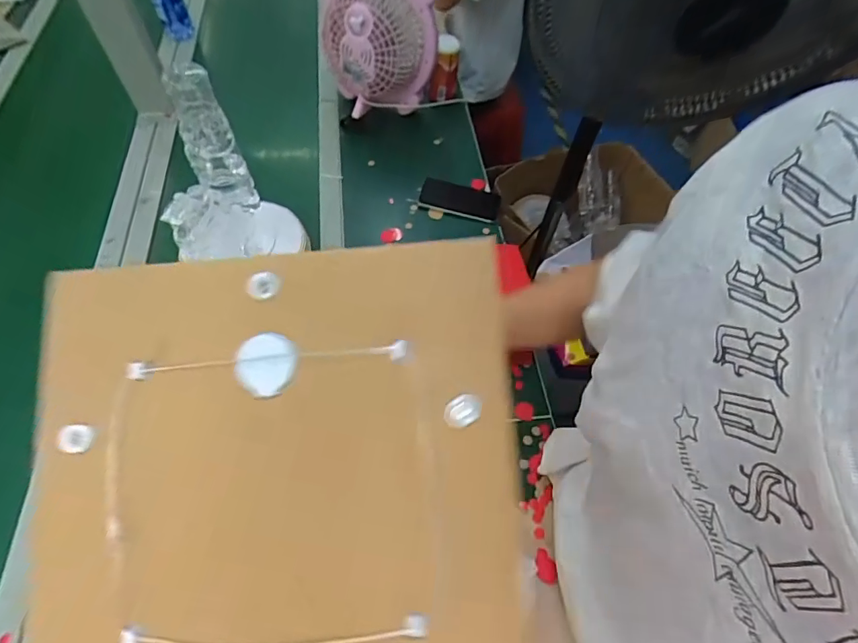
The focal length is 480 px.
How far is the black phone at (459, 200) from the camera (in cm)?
92.4
